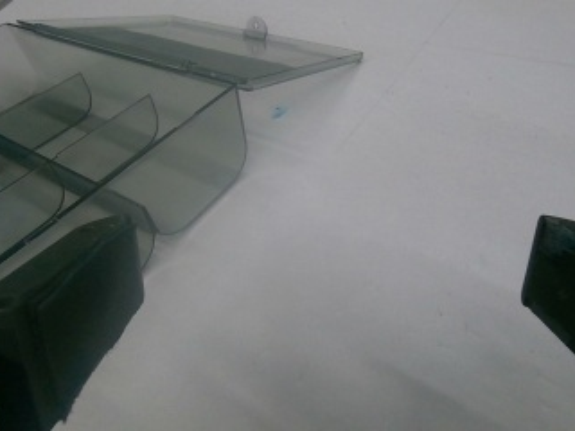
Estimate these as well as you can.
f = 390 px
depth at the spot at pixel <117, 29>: 33.3cm
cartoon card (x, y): cartoon card not visible
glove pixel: no glove in view
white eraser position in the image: not in frame
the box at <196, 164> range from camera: 16.0cm
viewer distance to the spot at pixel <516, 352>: 12.1cm
